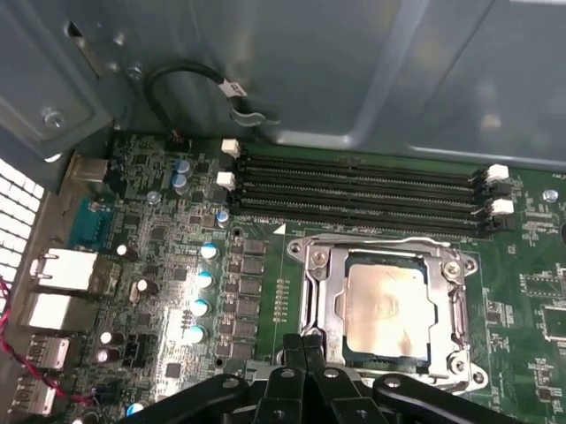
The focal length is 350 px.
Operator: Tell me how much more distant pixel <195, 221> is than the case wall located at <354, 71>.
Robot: 3.7 cm
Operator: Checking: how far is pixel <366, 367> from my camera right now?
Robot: 16.5 cm
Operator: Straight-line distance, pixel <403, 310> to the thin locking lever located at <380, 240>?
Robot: 3.8 cm
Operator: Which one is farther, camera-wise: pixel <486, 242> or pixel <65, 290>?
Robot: Pixel <486, 242>
